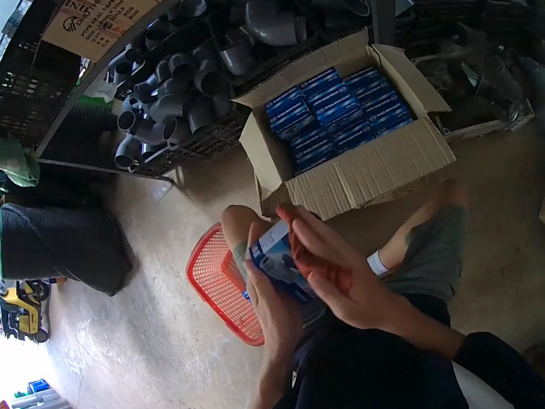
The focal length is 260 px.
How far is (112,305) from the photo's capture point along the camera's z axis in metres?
1.544

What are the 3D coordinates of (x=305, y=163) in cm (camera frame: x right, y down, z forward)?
(7.8, -9.9, 61.9)

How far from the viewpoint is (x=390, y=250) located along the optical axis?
69.9cm

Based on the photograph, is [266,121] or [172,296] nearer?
[266,121]

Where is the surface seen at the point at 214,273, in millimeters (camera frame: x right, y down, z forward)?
(-230, 275, 991)

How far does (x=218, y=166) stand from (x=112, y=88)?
0.683 m

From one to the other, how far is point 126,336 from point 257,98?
71.19 inches

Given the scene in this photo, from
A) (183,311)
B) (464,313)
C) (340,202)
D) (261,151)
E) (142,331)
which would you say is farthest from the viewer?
(142,331)

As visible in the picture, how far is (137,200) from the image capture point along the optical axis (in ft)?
4.899

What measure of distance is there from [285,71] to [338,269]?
1.698 feet

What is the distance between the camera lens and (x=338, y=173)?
19.39 inches

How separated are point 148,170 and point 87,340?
1.886 metres

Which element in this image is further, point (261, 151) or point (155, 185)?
point (155, 185)

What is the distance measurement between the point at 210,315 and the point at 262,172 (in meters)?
0.913

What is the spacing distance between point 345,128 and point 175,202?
105.5 cm

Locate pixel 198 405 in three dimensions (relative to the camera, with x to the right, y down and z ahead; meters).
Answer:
(-0.468, 1.229, 1.199)

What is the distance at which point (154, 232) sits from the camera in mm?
1417

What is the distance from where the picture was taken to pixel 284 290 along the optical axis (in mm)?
305

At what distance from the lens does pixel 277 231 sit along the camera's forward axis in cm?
30.9

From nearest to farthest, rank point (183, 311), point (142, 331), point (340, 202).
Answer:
1. point (340, 202)
2. point (183, 311)
3. point (142, 331)

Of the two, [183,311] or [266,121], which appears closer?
[266,121]

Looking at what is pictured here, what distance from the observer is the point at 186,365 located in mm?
1253

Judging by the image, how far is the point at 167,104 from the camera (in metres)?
0.867
